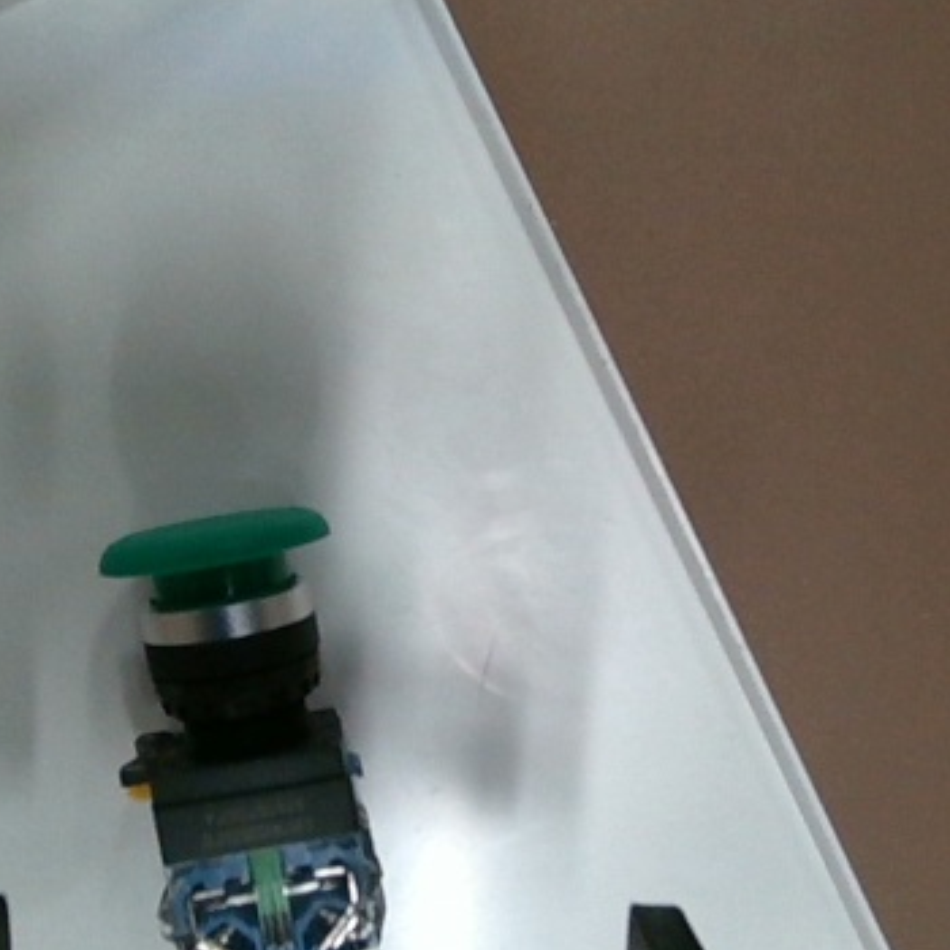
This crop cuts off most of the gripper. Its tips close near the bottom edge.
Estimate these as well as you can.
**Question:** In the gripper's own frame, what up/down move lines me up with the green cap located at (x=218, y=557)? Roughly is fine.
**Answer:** It's 0.06m up.

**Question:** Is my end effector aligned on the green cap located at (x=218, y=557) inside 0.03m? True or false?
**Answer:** false

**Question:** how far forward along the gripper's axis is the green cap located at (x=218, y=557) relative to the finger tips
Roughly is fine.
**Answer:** About 0.02m along the axis.

